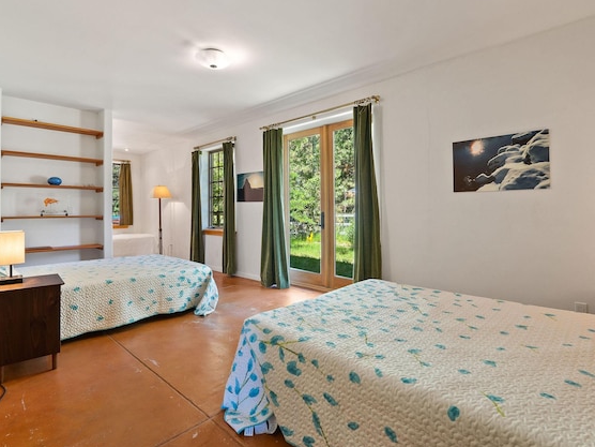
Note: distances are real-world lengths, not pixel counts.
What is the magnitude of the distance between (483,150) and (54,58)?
14.0 feet

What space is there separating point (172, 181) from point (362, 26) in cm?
542

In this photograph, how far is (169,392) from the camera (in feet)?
6.71

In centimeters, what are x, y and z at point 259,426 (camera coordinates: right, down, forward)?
(-20, 105, 169)

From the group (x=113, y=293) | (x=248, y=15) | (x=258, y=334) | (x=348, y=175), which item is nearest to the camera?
(x=258, y=334)

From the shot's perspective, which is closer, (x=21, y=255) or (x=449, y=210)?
(x=21, y=255)

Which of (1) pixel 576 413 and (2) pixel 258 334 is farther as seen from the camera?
(2) pixel 258 334

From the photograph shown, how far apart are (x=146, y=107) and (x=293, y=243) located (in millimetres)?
2951

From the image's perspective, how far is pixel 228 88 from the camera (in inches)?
160

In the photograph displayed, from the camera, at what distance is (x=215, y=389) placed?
6.87 ft

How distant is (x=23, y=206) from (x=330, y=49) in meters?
4.56

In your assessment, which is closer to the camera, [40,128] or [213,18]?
[213,18]

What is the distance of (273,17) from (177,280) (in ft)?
8.67

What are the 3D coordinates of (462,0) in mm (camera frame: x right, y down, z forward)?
(1190, -1606, 2420)

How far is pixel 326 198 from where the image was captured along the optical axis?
4.48 metres

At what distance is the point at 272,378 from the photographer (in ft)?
5.28

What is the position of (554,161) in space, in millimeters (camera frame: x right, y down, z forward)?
(2101, -507, 2758)

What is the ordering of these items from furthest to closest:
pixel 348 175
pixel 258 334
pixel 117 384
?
pixel 348 175, pixel 117 384, pixel 258 334

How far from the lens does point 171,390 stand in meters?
2.07

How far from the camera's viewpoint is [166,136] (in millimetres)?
6474

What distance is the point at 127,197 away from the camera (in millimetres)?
7792

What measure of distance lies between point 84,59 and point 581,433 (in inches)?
171

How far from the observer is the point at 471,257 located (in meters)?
3.18
